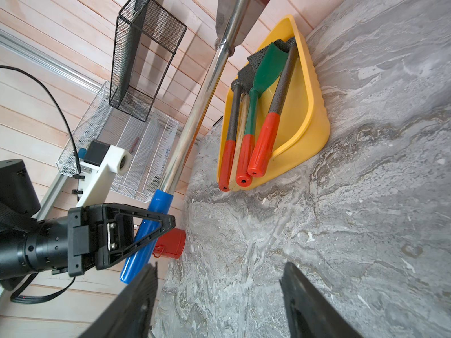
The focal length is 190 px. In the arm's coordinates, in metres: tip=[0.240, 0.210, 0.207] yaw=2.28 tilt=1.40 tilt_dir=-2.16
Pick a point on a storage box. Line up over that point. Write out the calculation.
Storage box: at (313, 102)
Going straight down, the gripper lands at: (410, 319)
Offset right in the image ≈ 0.049 m (measured in the arm's xy plane; from this camera angle, the point appears left of the landing spot)
Offset up in the image ≈ 0.215 m
Image right, in the arm's axes = (cos(yaw), sin(yaw)) = (cos(2.28), sin(2.28)) = (-0.651, 0.759)
Image up, in the arm's axes = (-sin(yaw), cos(yaw)) = (-0.759, -0.651)
Move = offset right * image right + offset up * image up = 0.049 * (-0.651, 0.759) + 0.215 * (-0.759, -0.651) = (-0.195, -0.103) m
New position = tip + move = (0.240, 0.210) + (-0.195, -0.103) = (0.045, 0.107) m
Distance to move = sqrt((-0.195)^2 + (-0.103)^2) = 0.221 m
Lined up before the move (within 0.02 m)? 0.221 >= 0.02, so no
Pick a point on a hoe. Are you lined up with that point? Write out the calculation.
Hoe: at (194, 116)
Going straight down, the gripper lands at: (410, 319)
Offset right in the image ≈ -0.052 m
Offset up in the image ≈ 0.202 m
Image right, in the arm's axes = (cos(yaw), sin(yaw)) = (cos(2.28), sin(2.28)) = (-0.651, 0.759)
Image up, in the arm's axes = (-sin(yaw), cos(yaw)) = (-0.759, -0.651)
Move = offset right * image right + offset up * image up = -0.052 * (-0.651, 0.759) + 0.202 * (-0.759, -0.651) = (-0.119, -0.171) m
New position = tip + move = (0.240, 0.210) + (-0.119, -0.171) = (0.121, 0.039) m
Distance to move = sqrt((-0.119)^2 + (-0.171)^2) = 0.208 m
Lined up (within 0.02 m)? 0.208 >= 0.02, so no
